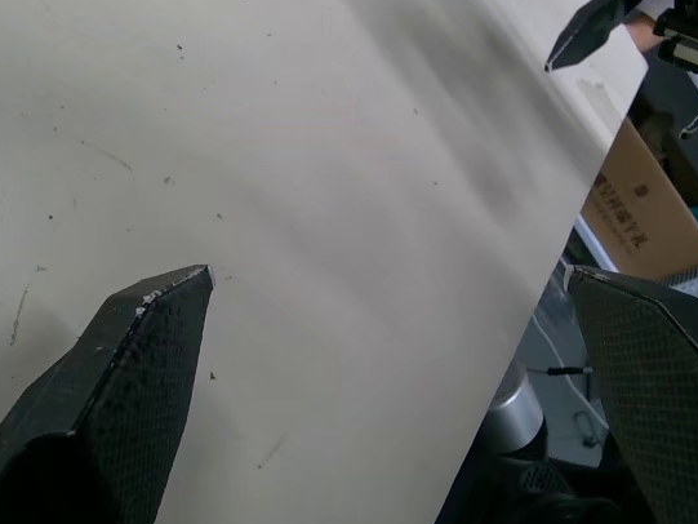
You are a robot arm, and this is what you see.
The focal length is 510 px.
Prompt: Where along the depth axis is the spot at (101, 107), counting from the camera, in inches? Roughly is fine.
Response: 5 in

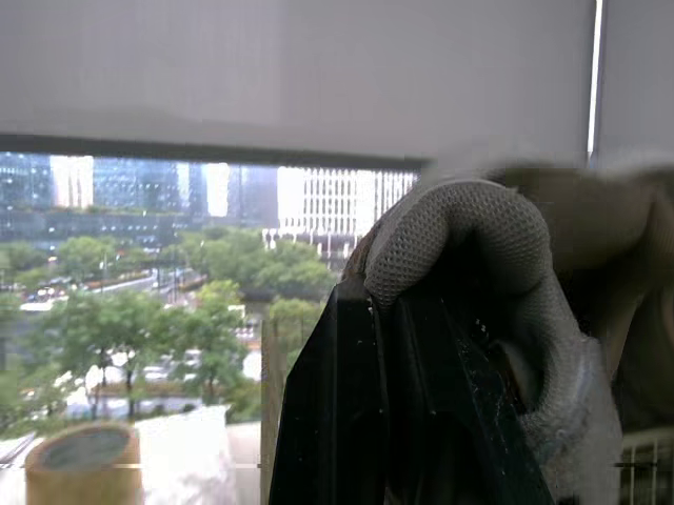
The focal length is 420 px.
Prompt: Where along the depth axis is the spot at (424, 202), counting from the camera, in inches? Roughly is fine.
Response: 3 in

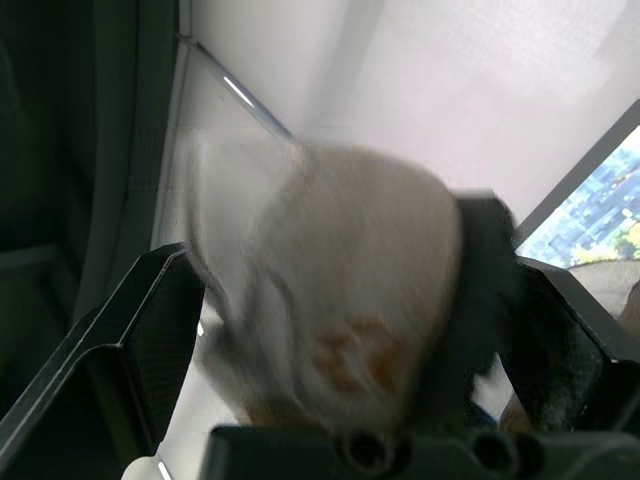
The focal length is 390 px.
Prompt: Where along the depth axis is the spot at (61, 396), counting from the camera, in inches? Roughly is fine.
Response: 2 in

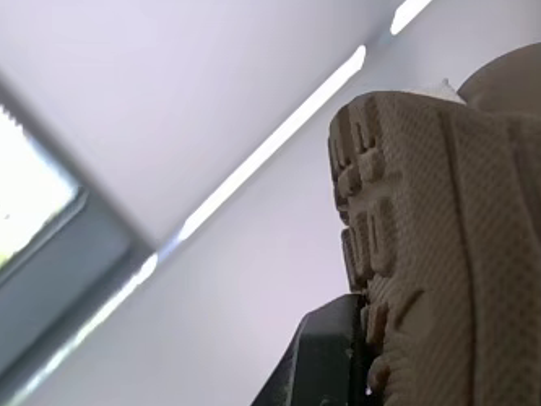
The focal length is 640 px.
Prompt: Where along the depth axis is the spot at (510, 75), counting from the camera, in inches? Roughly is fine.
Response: 3 in

